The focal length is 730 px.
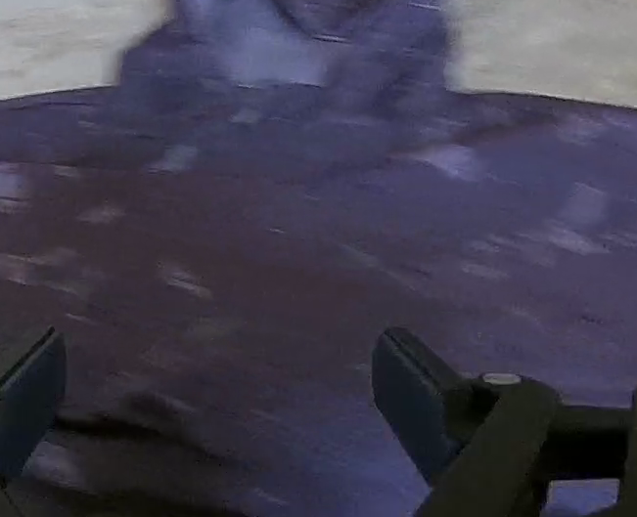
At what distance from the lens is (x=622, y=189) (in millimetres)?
273

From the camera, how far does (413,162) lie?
0.993 ft

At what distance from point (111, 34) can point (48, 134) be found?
0.14m

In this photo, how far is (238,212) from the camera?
0.30 m

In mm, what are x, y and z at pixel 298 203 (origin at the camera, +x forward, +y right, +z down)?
(300, -8, -23)

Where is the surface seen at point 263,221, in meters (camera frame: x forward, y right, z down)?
(0.294, -0.022, -0.015)

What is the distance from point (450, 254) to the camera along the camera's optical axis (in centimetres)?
26.5

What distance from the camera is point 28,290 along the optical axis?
0.27 meters

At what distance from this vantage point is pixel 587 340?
0.724 ft

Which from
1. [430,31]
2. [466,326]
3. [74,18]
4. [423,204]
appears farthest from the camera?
[74,18]

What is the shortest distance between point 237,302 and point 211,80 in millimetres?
164

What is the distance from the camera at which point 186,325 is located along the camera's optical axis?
25.2cm

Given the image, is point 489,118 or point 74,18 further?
point 74,18

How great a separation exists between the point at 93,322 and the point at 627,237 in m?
0.20

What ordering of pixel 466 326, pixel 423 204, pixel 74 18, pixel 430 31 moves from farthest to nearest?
pixel 74 18, pixel 430 31, pixel 423 204, pixel 466 326

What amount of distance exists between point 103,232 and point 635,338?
21.5 centimetres

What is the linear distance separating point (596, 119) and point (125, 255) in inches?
8.43

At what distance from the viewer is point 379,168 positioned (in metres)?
0.31

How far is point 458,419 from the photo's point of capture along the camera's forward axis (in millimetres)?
103

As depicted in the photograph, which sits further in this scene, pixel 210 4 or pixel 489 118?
pixel 210 4

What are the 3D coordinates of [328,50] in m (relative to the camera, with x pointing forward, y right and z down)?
(0.397, 0.007, -0.116)

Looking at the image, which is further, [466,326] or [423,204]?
[423,204]

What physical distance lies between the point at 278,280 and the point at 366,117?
0.12 meters
